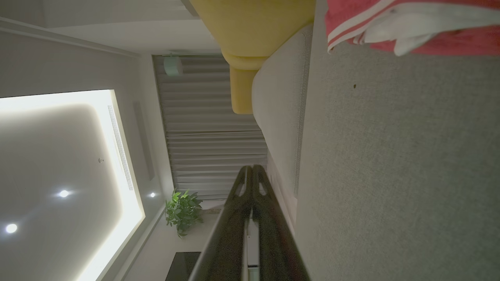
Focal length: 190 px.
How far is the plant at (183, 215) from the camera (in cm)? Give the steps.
Real span ≈ 77.3 cm
Edges: (182, 192), (185, 236)
Span in the image = √((185 - 182)² + (236 - 192)²) = 44 px
Distance = focal length × real span / span in the image = 190 × 77.3 / 44 = 333.8 cm
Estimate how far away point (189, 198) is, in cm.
350.6
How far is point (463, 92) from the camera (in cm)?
10.2
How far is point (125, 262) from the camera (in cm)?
283.7
